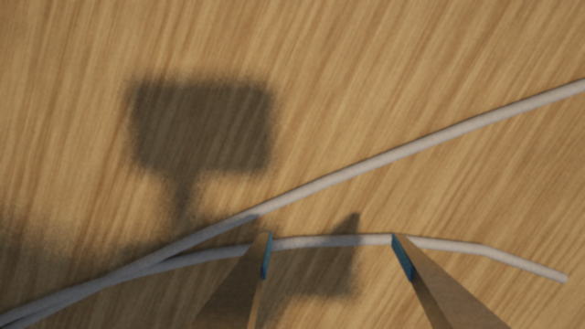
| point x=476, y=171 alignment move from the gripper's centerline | Right by 7 centimeters, then up by 1 centimeter. |
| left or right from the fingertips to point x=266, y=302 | Left. |
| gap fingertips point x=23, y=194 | 14 centimeters. |
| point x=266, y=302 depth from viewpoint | 17 centimeters. |
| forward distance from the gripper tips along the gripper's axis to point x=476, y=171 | 4 centimeters. |
